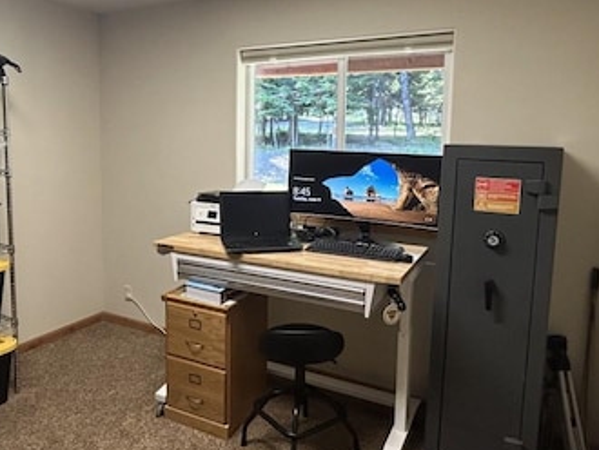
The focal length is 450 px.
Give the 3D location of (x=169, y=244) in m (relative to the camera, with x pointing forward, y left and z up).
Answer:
(2.50, 0.72, -0.09)

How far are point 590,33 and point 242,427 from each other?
8.68ft

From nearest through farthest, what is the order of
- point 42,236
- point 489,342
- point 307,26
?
point 489,342, point 307,26, point 42,236

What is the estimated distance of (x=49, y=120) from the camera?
10.6ft

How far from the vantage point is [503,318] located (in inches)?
81.7

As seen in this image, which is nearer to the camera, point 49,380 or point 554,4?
point 554,4

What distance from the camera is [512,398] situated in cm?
211

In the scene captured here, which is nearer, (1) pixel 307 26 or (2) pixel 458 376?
(2) pixel 458 376

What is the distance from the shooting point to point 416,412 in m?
2.58

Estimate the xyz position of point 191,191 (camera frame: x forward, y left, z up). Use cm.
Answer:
(333, 81, 27)

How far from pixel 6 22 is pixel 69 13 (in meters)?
0.51

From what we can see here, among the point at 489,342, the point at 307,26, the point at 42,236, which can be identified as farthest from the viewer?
the point at 42,236

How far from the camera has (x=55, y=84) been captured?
3.23 m

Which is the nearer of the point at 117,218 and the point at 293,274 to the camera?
the point at 293,274

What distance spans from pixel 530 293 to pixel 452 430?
766mm

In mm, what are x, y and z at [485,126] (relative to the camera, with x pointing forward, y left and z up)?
(2364, -977, 537)

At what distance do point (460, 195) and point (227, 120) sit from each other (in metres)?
1.70

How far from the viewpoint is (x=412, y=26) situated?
7.97ft

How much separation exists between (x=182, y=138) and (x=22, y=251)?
54.0 inches

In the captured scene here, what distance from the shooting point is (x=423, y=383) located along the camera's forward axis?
2714 mm

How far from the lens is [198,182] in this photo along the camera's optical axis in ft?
10.8

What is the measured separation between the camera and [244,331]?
2545 millimetres

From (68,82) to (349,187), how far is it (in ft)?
7.62
